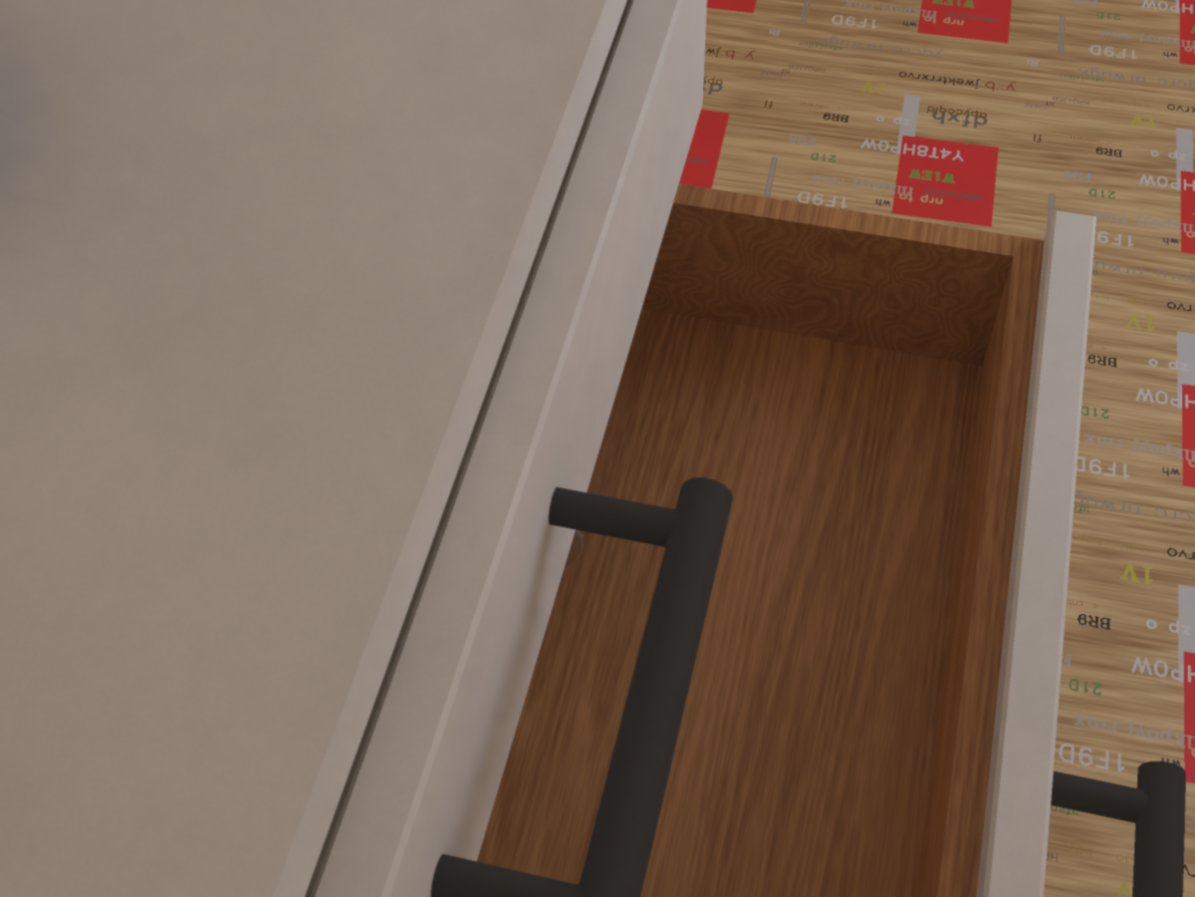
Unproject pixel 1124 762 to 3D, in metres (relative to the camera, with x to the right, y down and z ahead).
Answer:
(0.229, 0.137, 0.675)

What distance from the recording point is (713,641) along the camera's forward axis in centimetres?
42.3

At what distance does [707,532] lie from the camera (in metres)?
0.307

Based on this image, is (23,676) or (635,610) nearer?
(23,676)

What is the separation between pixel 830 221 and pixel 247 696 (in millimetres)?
260

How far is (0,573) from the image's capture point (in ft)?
0.837

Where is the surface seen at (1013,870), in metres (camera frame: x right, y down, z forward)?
(0.086, 0.087, 0.322)

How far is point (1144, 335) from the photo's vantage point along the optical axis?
2.675ft

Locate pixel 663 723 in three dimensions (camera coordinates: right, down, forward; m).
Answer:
(0.012, 0.050, 0.284)

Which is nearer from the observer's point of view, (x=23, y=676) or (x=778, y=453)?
(x=23, y=676)

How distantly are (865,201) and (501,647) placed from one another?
63.5 cm

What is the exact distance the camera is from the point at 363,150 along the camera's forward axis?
31.2 centimetres

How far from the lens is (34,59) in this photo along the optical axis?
1.085 feet

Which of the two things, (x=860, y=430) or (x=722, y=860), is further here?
(x=860, y=430)

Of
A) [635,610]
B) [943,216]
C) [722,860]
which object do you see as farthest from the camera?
[943,216]

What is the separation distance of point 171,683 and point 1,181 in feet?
0.404

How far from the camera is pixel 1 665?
9.65 inches

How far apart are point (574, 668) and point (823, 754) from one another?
70mm

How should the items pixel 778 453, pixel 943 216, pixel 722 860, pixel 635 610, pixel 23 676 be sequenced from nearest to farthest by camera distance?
pixel 23 676
pixel 722 860
pixel 635 610
pixel 778 453
pixel 943 216

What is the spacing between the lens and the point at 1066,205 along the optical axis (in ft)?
2.860

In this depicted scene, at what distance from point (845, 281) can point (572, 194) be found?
0.156m

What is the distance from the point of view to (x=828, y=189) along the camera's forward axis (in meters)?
0.883

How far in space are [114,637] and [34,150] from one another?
0.118 metres
